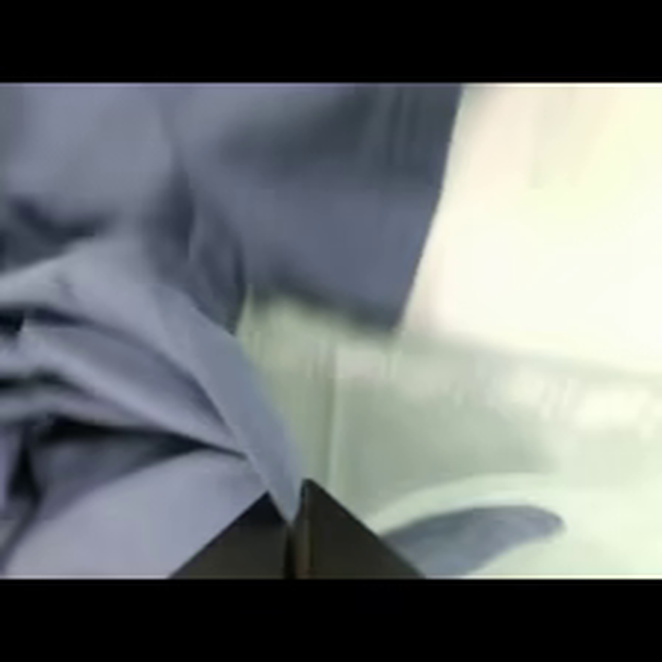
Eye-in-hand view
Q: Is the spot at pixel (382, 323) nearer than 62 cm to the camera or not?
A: yes
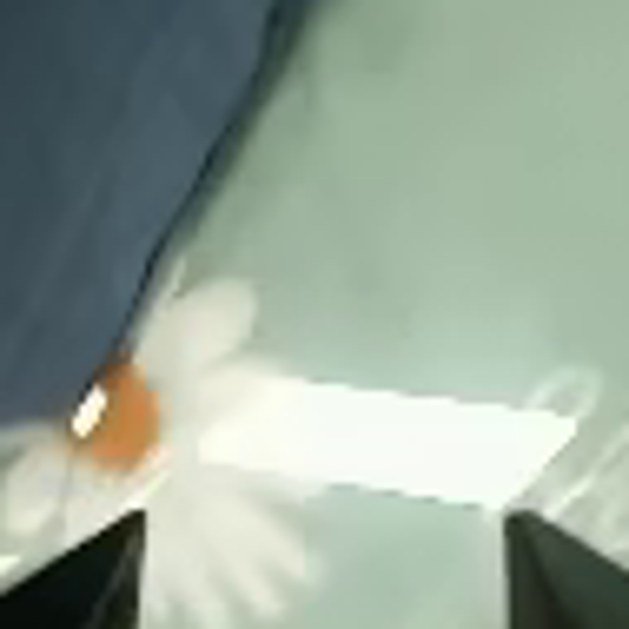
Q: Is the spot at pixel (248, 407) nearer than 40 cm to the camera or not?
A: yes
